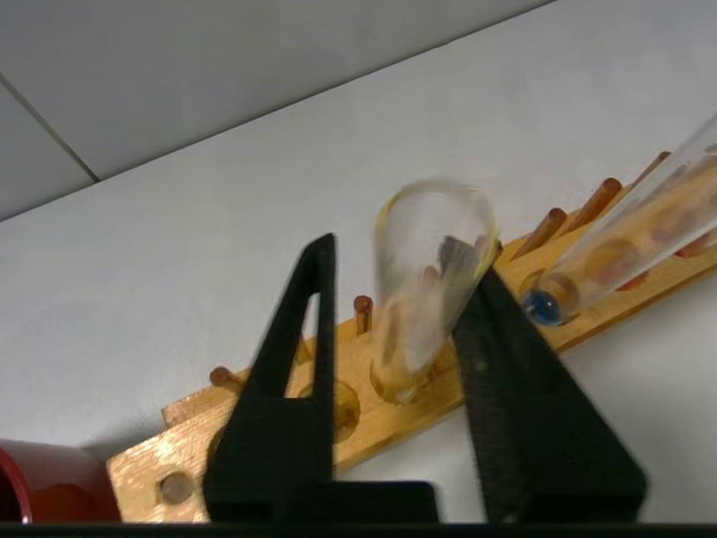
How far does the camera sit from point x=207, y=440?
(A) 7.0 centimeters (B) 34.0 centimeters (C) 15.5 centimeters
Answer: C
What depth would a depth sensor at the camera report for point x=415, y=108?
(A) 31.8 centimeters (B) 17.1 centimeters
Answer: A
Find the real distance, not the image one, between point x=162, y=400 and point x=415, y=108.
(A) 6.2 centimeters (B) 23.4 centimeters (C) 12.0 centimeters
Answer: B
